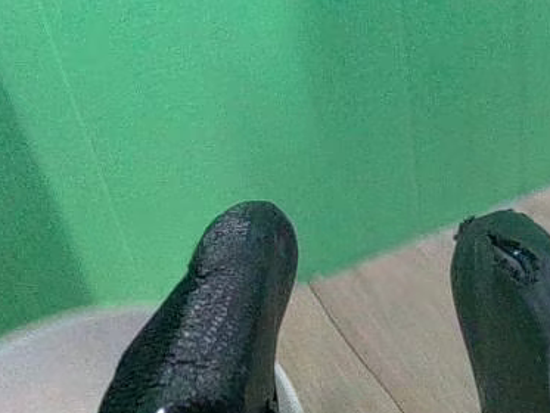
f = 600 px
Check whether the spot at column 18, row 233 lies at a greater depth than the spot at column 422, row 170.
No.
Check whether the spot at column 254, row 182 lies at a greater depth than the spot at column 224, row 242.
Yes.
What depth would a depth sensor at the camera report for the spot at column 92, row 173 in centimeters? Use a full sentence.
The distance between the lens and the spot at column 92, row 173 is 32.0 cm.
Find the distance between the spot at column 345, row 142 and the camera. (Unit: centimeters) Use a full sentence.
The spot at column 345, row 142 appears at a camera distance of 36.2 cm.
